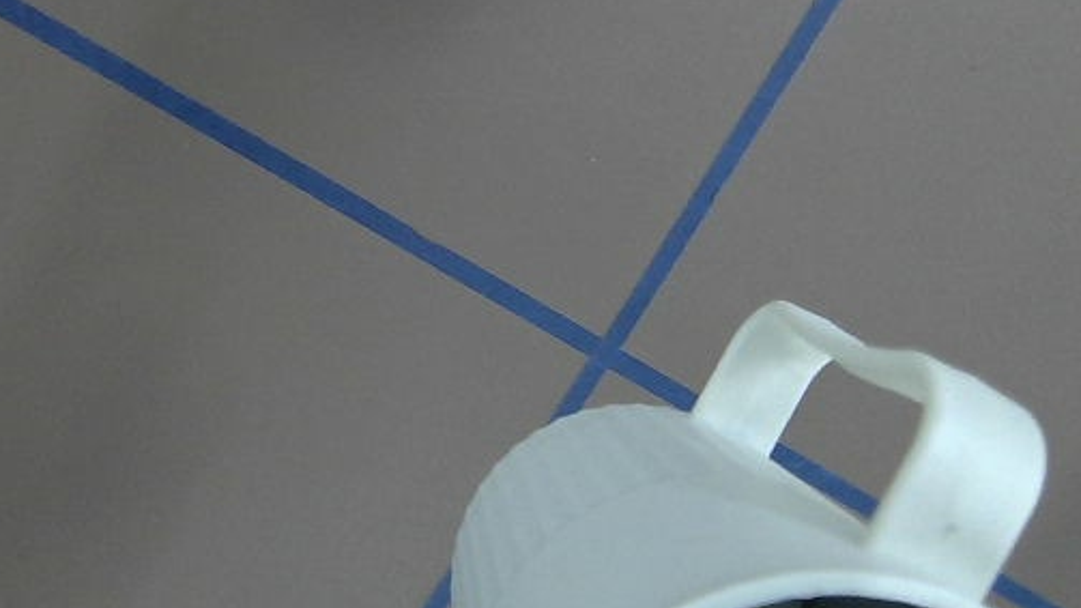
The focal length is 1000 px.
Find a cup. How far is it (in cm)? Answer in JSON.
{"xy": [671, 563], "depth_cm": 15.0}
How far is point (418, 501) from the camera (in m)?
0.44
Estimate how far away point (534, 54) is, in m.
0.41
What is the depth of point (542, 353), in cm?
43.0
